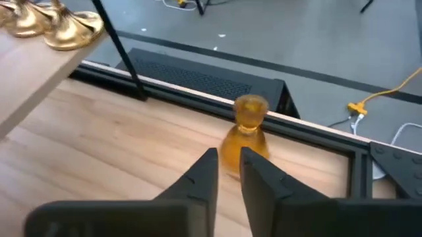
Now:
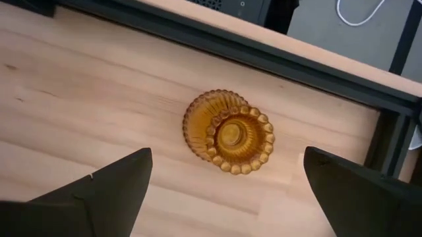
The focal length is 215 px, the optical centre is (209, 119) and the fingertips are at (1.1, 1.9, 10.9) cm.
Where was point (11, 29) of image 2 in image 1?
[124, 106]
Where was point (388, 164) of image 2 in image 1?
[358, 191]
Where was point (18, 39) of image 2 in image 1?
[125, 110]
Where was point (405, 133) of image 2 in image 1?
[365, 166]
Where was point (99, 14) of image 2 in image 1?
[175, 100]
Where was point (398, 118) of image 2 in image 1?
[356, 154]
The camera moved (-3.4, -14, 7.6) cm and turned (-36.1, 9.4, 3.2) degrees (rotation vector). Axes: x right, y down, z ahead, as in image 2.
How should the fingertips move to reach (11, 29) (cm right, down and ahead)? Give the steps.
Same point in image 1: (124, 106)
Lens distortion: small
Corrected for the turn = (124, 106) rotated by (36.1, -9.4, -3.2) degrees = (39, -61)
Shift in y = -61 - 29 = -90 px
Pixels from centre = -61 - 119 = -180 px
Depth = (focal length × move down - pixels from centre × move ahead) / shift = (215 × (-14) - (-180) × 7.6) / (-90) = (-3010 - (-1368)) / (-90) = -1642 / (-90) = 18.2 cm
Right of the camera ≈ -16.9 cm
Down from the camera ≈ -7.8 cm
From the fingertips = (right, down, depth) - fingertips = (-16.9, -7.8, 18.2) - (1.1, 1.9, 10.9) = (-18.0, -9.7, 7.3) cm
Is that point where the fingertips would close? no
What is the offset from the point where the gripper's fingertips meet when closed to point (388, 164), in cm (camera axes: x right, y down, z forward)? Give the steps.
Same point in image 1: (358, 191)
Lens distortion: small
Corrected for the turn = (358, 191) rotated by (36.1, -9.4, -3.2) degrees = (311, 43)
Shift in y = 43 - 164 = -121 px
Pixels from centre = 43 - 119 = -76 px
Depth = (focal length × move down - pixels from centre × move ahead) / shift = (215 × (-14) - (-76) × 7.6) / (-121) = (-3010 - (-577.6)) / (-121) = -2432.4 / (-121) = 20.1 cm
Right of the camera ≈ 17.0 cm
Down from the camera ≈ 4.3 cm
From the fingertips = (right, down, depth) - fingertips = (17.0, 4.3, 20.1) - (1.1, 1.9, 10.9) = (15.9, 2.4, 9.2) cm
Is that point where the fingertips would close? no
